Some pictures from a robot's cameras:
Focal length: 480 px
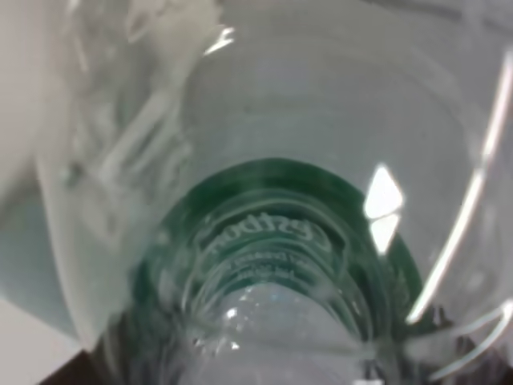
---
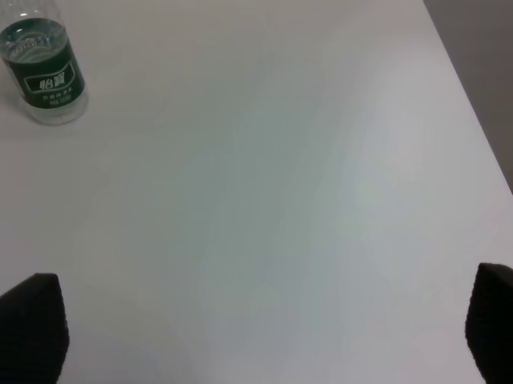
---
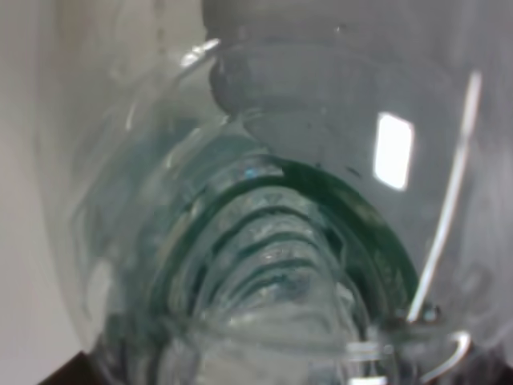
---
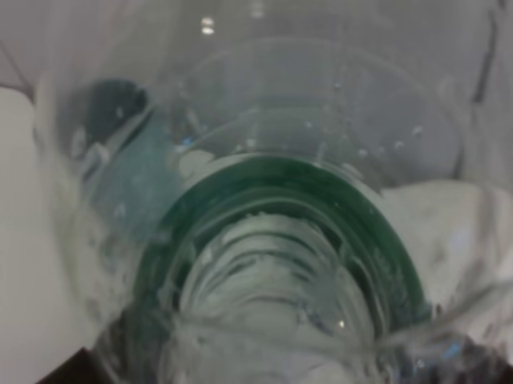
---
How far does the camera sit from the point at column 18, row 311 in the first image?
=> About 24.1cm
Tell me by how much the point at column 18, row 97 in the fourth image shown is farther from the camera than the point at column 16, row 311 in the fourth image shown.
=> About 14.7cm
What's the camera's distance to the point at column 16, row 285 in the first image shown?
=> About 24.0cm
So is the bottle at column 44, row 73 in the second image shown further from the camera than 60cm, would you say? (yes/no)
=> No
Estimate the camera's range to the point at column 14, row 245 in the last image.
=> About 37.0cm
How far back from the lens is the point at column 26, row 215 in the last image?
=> About 38.8cm
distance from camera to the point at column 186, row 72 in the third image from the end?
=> About 50.7cm
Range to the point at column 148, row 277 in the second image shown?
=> About 36.7cm
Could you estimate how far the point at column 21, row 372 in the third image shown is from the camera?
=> About 20.0cm
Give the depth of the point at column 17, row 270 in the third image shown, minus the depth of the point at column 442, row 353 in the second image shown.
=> -13.8cm
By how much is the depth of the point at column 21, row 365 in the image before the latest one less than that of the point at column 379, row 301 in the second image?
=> 15.8cm
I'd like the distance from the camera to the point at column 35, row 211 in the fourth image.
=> About 38.9cm
